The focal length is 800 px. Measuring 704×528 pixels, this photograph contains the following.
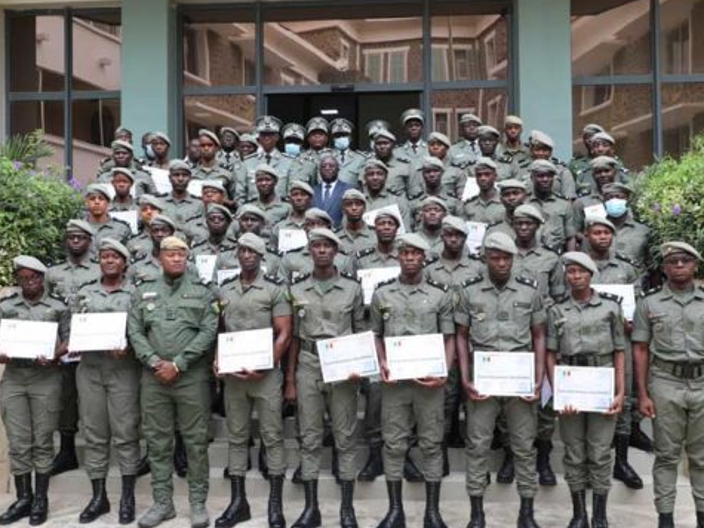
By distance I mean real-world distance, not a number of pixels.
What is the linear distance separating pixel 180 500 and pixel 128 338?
150 cm

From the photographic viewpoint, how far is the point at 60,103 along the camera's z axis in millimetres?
12333

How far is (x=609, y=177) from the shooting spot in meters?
7.77

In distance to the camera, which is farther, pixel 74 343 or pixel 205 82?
pixel 205 82

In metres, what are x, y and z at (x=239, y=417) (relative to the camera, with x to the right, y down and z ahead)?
(-0.83, 1.13, 5.90)

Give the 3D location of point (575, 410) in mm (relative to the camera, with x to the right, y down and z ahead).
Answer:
(1520, 992, 5462)

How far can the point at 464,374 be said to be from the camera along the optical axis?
5738 millimetres

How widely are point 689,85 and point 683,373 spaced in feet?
24.3

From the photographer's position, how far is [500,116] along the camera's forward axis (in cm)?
1162

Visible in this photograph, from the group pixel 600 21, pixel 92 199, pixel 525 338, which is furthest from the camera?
pixel 600 21

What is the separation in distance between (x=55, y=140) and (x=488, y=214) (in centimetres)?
762

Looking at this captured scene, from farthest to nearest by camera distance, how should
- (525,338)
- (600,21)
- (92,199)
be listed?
(600,21), (92,199), (525,338)

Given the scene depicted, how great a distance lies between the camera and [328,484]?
6.47 meters

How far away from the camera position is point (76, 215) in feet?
26.6

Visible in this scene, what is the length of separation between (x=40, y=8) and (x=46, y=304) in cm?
780

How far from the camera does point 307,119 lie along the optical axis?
12.0m

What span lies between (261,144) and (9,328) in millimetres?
3840

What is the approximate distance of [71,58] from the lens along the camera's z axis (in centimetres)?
1227

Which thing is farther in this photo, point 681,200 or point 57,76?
point 57,76

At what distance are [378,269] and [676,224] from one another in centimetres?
250

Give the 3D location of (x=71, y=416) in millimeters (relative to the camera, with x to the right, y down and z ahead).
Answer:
(-2375, 1288, 6759)

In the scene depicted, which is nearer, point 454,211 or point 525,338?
point 525,338

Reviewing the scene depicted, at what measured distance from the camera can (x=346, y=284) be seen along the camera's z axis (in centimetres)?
595
